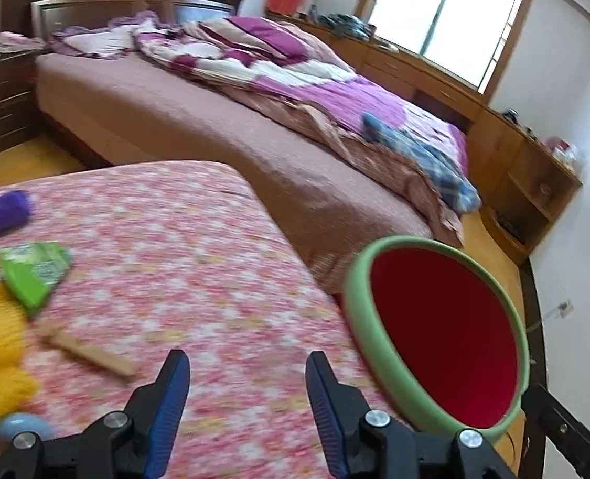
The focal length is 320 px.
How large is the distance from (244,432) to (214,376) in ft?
0.141

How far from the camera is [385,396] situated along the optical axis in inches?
8.44

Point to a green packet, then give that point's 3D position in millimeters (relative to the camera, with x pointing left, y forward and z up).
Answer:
[35, 273], at (181, 172, -19)

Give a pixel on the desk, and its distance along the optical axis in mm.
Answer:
(202,274), 254 mm

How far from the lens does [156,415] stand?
0.069 meters

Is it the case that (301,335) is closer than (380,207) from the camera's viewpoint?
Yes

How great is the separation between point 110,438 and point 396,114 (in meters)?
1.583

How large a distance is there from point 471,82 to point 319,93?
2503mm

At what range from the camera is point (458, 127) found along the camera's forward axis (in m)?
2.499

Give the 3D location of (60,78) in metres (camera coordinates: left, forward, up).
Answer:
(0.960, 0.983, 0.739)

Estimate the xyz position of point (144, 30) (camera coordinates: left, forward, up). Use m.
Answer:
(0.802, 1.430, 1.247)

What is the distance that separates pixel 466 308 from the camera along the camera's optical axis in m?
0.379

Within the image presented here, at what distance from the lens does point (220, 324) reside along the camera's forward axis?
0.224 meters

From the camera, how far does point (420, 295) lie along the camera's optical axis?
0.404 meters

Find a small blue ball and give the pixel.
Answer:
[17,426]

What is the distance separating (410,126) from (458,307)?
1142 mm

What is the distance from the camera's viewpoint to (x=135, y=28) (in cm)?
143.5

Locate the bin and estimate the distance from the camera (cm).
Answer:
(438,343), 41.4 cm

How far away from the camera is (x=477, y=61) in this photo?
2.507 m

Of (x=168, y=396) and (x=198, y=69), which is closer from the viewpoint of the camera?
(x=168, y=396)

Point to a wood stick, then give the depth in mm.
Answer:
[87,351], 162 mm

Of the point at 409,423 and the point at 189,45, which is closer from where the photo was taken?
the point at 409,423
